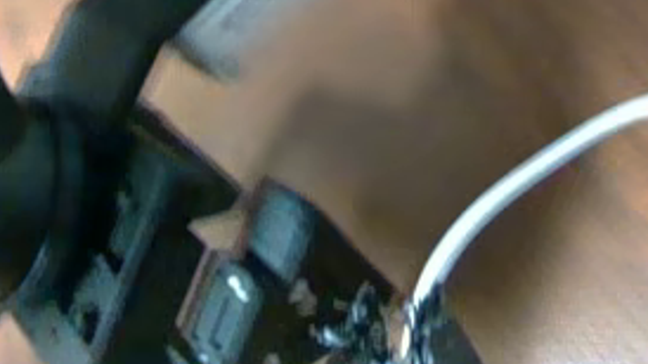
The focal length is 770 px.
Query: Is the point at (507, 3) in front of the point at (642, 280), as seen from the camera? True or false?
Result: False.
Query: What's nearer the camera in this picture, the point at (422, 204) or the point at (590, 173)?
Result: point at (590, 173)
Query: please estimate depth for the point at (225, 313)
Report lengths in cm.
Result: 19.7
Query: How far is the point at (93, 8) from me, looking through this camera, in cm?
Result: 21.5
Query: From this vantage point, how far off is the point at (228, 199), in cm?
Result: 21.3
